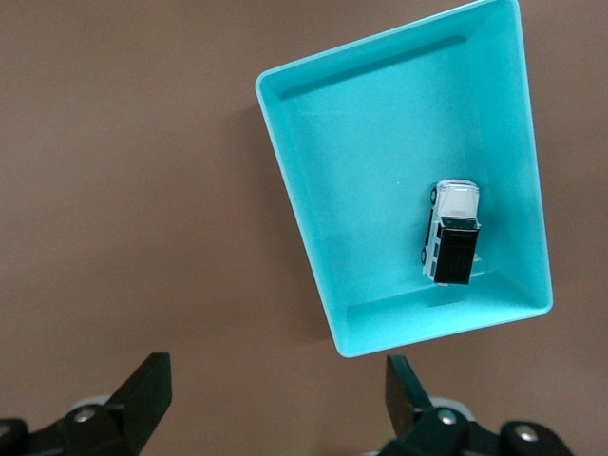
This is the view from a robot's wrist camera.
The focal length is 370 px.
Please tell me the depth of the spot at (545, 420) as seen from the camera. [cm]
55.4 cm from the camera.

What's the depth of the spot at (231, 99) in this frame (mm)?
Its depth is about 443 mm.

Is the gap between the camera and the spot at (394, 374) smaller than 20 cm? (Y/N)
Y.

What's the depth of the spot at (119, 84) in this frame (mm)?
443 mm.

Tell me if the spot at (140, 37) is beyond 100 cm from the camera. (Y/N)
N.

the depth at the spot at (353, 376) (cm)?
Around 54.7 cm.

